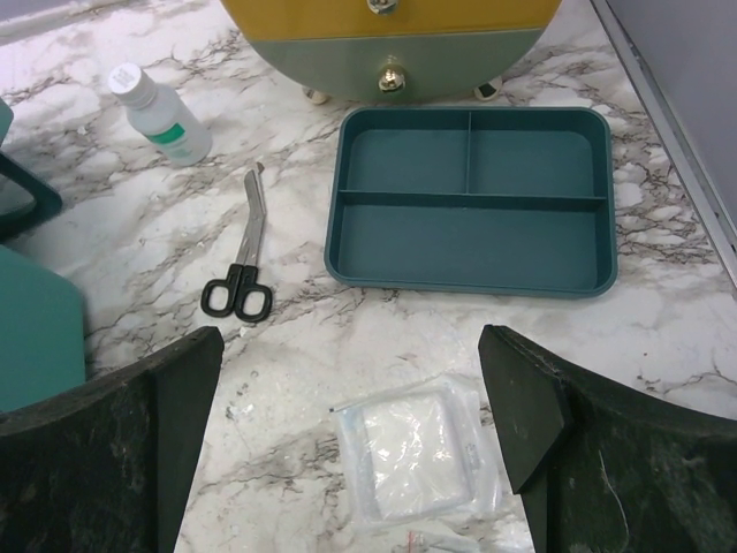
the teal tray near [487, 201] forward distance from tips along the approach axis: 20 centimeters
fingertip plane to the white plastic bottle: 25 centimeters
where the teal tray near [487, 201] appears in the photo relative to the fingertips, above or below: Above
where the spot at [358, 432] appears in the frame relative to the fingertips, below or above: Below
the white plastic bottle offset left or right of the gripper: Left: 16 centimeters
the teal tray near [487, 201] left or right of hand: Right
